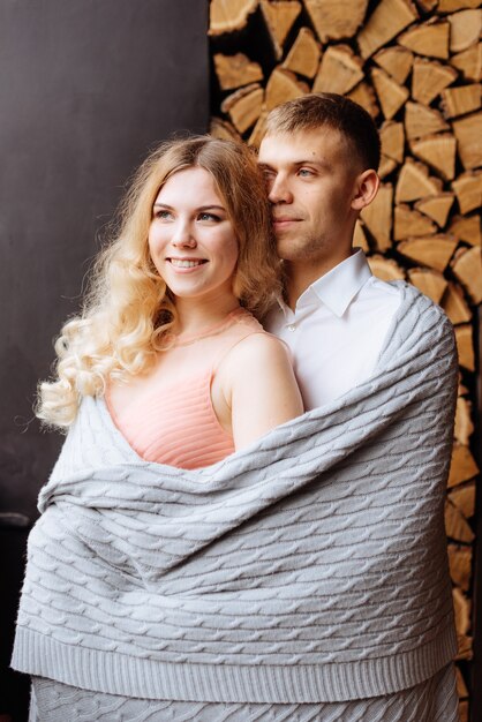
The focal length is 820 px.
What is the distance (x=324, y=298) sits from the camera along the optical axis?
179 centimetres

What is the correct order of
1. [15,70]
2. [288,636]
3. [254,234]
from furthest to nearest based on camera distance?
[15,70] → [254,234] → [288,636]

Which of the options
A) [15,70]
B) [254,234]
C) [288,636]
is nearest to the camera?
[288,636]

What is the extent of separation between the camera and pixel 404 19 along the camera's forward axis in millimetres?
2434

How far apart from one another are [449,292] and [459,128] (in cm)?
49

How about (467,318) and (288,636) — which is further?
(467,318)

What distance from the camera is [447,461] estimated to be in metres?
1.55

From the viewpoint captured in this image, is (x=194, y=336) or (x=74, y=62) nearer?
(x=194, y=336)

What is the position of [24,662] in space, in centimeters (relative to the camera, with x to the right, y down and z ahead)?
(-40, 55, 151)

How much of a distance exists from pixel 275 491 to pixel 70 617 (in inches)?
17.4

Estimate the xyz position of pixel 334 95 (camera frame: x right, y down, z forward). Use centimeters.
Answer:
(22, -62, 191)

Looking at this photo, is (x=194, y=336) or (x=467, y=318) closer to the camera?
(x=194, y=336)

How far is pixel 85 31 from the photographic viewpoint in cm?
237

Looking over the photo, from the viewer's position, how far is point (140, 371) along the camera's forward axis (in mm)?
1666

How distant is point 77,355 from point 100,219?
0.74m

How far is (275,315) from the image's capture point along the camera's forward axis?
1.88 meters

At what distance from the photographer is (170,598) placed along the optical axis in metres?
1.43

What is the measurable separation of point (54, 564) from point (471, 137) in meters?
1.75

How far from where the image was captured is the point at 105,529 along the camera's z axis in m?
1.48

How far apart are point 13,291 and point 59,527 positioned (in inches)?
42.0

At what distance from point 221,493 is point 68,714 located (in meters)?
0.50

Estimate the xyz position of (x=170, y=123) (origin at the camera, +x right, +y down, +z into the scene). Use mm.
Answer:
(-207, -691, 2400)

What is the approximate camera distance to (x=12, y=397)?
242cm
